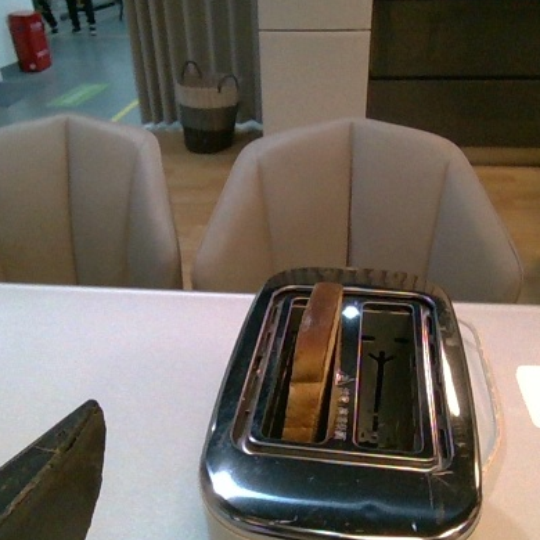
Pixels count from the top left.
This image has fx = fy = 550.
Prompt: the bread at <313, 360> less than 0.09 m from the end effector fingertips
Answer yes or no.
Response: no

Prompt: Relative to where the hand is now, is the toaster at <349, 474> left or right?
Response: right

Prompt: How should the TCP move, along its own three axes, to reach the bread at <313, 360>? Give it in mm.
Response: right 8 mm; down 124 mm; forward 188 mm

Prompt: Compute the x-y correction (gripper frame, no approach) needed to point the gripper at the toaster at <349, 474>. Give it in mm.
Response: right 25 mm; down 148 mm

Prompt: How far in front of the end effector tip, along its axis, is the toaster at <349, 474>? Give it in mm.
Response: 124 mm

